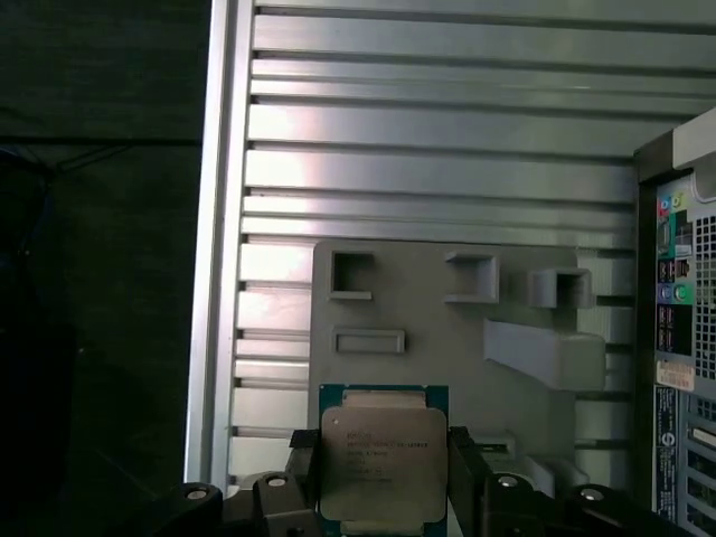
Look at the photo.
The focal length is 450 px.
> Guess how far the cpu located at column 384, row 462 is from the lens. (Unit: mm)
Close to 149 mm.
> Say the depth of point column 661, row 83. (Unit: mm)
Depth: 379 mm.
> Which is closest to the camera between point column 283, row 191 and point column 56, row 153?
Point column 283, row 191 is in front.
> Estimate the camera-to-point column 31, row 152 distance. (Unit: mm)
It's about 1145 mm away.
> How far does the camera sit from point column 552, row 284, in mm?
326 mm, roughly.
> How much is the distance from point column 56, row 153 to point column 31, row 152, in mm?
~63 mm
